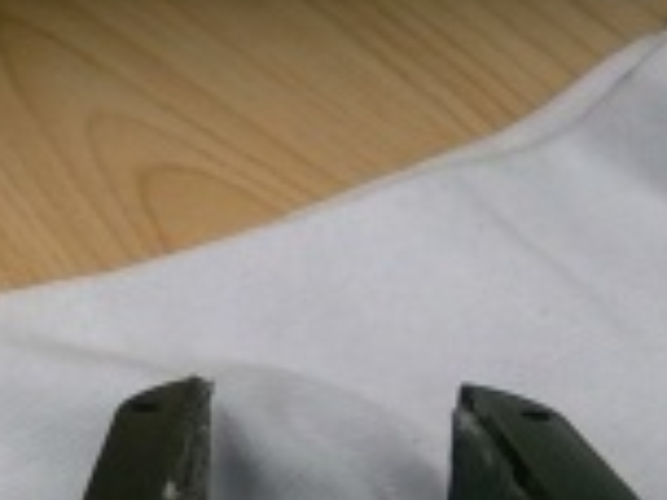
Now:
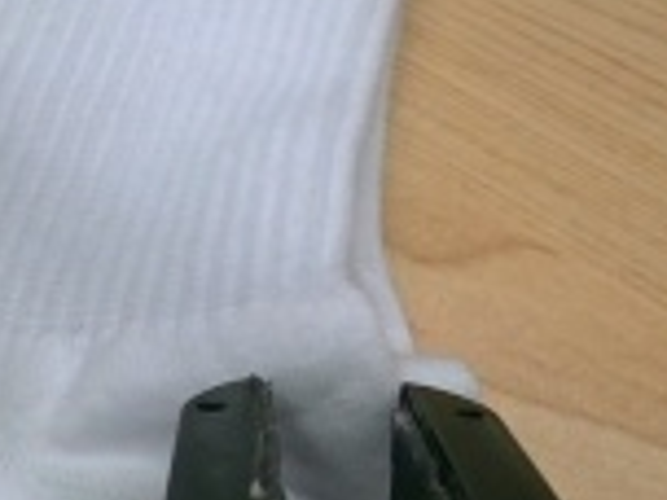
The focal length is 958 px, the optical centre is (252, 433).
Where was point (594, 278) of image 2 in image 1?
out of view
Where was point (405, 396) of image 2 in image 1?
on the gripper
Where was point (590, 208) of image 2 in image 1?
out of view
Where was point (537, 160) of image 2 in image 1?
out of view
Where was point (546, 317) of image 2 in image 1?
out of view
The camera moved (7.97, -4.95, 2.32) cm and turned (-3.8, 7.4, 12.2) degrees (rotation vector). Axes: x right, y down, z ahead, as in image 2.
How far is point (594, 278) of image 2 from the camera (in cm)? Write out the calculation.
Same point in image 1: out of view, so can't triangulate
Depth by eye ~ 13.3 cm
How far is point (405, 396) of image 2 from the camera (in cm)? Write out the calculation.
Same point in image 1: it moves with the camera, so can't triangulate
Depth by eye ~ 9.1 cm
